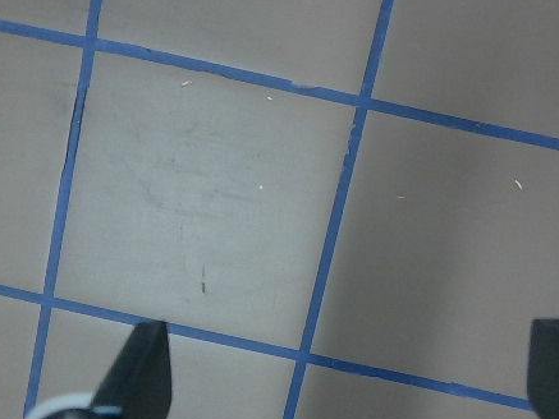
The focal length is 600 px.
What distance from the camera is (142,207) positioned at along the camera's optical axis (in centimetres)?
54.1

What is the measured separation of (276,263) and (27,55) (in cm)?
28.3

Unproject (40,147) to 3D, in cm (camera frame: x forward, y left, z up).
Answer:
(53.7, 21.1, 5.5)

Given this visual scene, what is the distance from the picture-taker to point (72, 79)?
1.720ft

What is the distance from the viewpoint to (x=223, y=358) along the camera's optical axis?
1.843 ft

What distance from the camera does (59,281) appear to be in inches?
22.01

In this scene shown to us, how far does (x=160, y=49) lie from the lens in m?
0.514

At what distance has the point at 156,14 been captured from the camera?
1.670 ft

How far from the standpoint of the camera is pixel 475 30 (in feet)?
1.615

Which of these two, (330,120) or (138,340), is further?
(330,120)

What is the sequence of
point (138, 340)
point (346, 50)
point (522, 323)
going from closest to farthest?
point (138, 340)
point (346, 50)
point (522, 323)

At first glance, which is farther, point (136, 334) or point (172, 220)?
point (172, 220)

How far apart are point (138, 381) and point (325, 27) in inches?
16.90

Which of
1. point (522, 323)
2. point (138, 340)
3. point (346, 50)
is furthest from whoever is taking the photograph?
point (522, 323)

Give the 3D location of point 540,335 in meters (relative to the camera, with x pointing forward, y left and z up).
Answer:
(0.136, -0.060, -0.029)

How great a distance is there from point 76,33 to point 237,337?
30.4cm

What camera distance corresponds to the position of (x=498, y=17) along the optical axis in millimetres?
489

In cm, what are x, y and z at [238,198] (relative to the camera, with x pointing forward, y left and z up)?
(53.3, 3.6, 1.0)

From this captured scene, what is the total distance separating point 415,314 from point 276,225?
0.149m

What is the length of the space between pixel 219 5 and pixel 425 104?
194 millimetres

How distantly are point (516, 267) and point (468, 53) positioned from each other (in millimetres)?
194

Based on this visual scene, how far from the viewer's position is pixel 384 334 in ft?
1.793

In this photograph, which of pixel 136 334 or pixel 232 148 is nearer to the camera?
pixel 136 334
